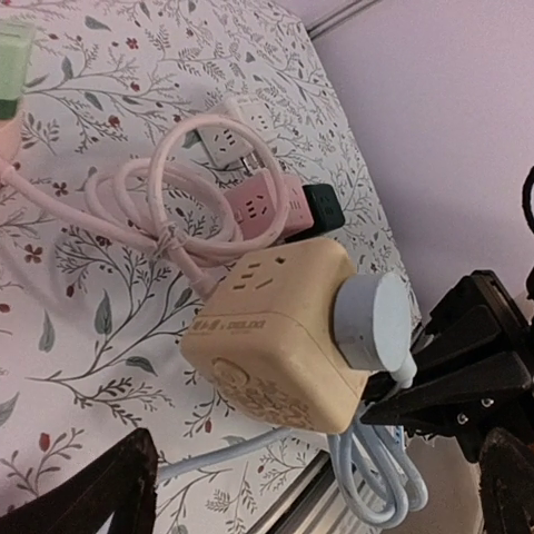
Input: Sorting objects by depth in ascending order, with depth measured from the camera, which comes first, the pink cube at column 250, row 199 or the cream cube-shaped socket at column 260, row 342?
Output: the cream cube-shaped socket
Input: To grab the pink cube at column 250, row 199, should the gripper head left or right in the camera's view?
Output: left
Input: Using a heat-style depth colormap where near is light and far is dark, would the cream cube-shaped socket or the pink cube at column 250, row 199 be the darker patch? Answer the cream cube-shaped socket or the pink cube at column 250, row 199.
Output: the pink cube
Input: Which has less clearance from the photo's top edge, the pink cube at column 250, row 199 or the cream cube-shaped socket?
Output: the pink cube
